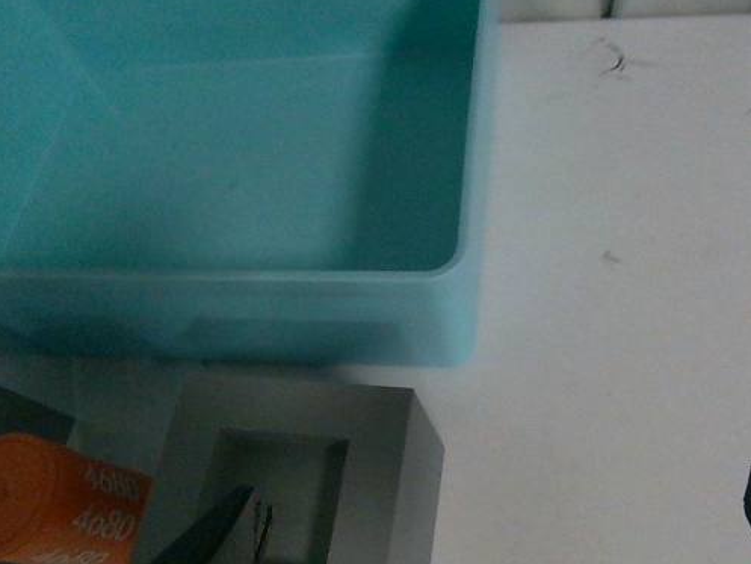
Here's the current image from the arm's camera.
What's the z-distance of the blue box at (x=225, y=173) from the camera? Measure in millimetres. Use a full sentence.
The estimated depth of the blue box at (x=225, y=173) from the camera is 376 millimetres.

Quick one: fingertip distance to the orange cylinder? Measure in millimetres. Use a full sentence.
The gap from the gripper tips to the orange cylinder is around 195 millimetres.

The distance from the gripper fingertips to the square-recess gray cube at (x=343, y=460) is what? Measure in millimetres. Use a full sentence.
The gap from the gripper tips to the square-recess gray cube at (x=343, y=460) is around 116 millimetres.

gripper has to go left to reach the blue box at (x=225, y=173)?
Yes.

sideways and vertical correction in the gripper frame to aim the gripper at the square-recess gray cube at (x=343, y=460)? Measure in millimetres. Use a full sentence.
In gripper coordinates, pointing the fingers straight at the square-recess gray cube at (x=343, y=460) calls for a shift of 38 millimetres to the left and 67 millimetres down.

